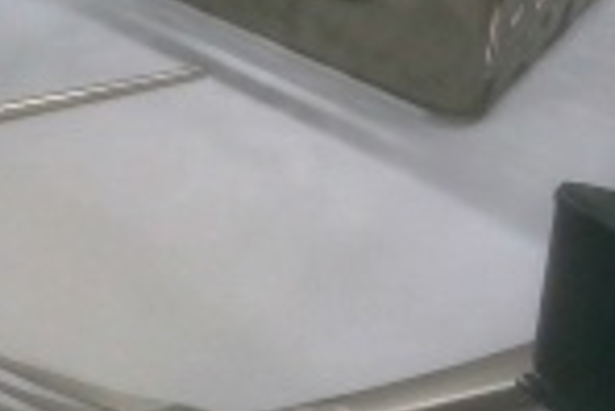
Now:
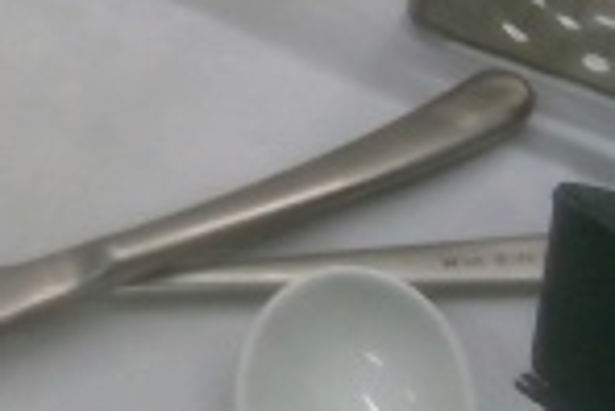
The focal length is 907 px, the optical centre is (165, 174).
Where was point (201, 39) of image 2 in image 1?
[408, 200]
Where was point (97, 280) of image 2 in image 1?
out of view
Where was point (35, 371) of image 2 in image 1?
out of view
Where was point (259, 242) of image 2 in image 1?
out of view
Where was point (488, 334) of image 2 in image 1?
out of view
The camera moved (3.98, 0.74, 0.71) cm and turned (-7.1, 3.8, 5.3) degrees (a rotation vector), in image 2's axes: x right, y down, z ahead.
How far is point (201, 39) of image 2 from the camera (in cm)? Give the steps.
Match in image 1: (408, 200)
Lens distortion: small
With the camera's turn undone = (408, 200) rotated by (7.1, -3.8, -5.3) degrees = (342, 68)
Disparity in x = 342 - 201 = 141 px
Pixels from centre = 342 - 165 = 177 px
Depth = (focal length * move right - pixels from centre * move ahead) / disparity = (907 * 3.98 - 177 * 0.71) / 141 = (3609.86 - 125.67) / 141 = 3484.19 / 141 = 24.7 cm
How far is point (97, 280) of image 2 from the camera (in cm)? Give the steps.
Match in image 1: out of view, so can't triangulate
Depth ≈ 18.9 cm
